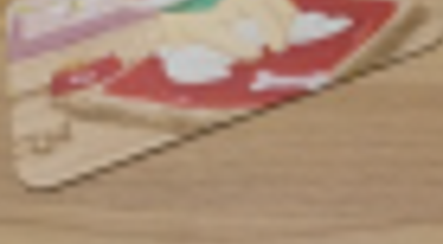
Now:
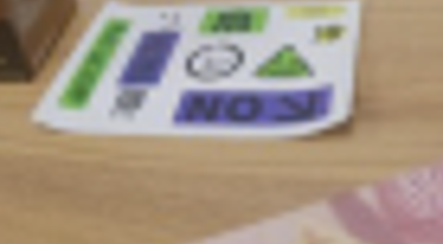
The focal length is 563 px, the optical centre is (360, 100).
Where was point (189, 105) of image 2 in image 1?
out of view
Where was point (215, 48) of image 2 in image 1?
out of view
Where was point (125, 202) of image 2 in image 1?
out of view
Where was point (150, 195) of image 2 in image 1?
out of view
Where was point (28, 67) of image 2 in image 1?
out of view
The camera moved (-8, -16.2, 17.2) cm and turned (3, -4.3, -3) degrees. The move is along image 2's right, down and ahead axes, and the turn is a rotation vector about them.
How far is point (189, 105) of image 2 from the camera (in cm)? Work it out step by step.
In image 1: out of view, so can't triangulate
Depth by eye ≈ 32.3 cm
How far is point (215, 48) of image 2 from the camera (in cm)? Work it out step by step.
In image 1: out of view, so can't triangulate
Depth by eye ≈ 36.6 cm
